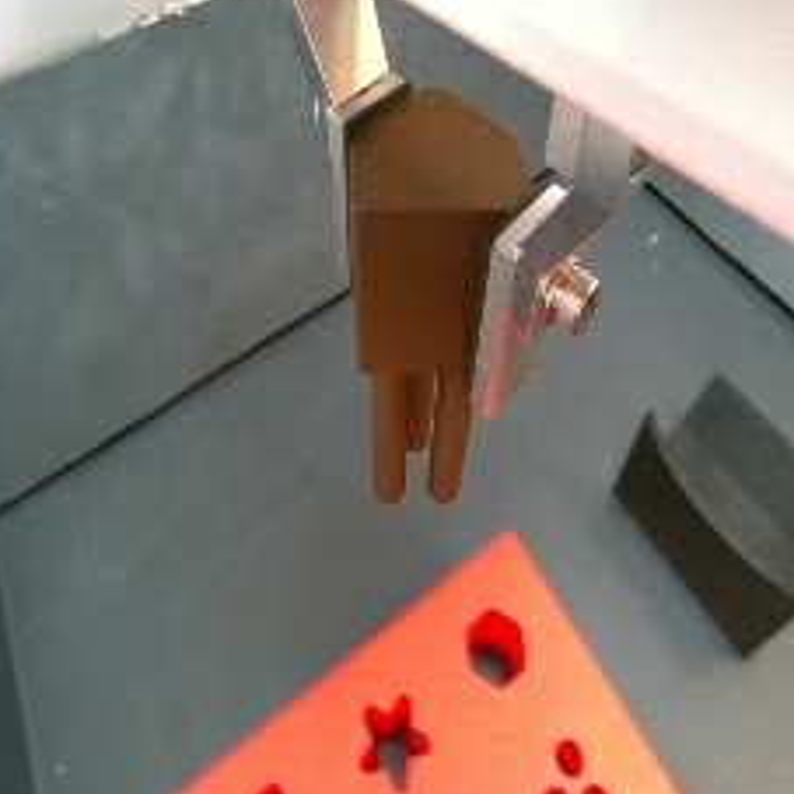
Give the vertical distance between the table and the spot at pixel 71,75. approximately 15.4 centimeters
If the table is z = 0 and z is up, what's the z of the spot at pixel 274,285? approximately 2.9 centimeters
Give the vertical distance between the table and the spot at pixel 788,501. approximately 1.8 centimeters
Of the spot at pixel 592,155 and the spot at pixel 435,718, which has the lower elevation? the spot at pixel 435,718
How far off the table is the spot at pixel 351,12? approximately 30.0 centimeters
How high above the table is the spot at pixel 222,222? approximately 6.9 centimeters
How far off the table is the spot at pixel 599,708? approximately 4.9 centimeters
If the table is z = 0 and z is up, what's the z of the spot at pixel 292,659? approximately 0.0 centimeters
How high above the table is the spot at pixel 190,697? approximately 0.0 centimeters
